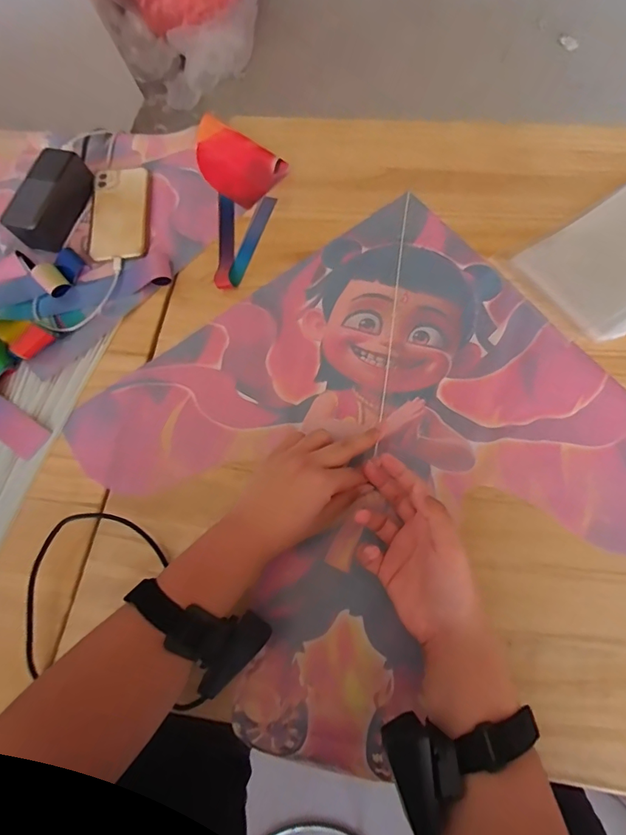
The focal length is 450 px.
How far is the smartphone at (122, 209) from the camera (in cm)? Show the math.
Edges: (120, 169), (118, 260)
True span parallel to the image plane ~ 12.6 cm
Span in pixels = sqrt((120 - 118)**2 + (260 - 169)**2) = 91 px
Distance = focal length * true span / span in pixels = 450 * 12.6 / 91 = 62.3 cm
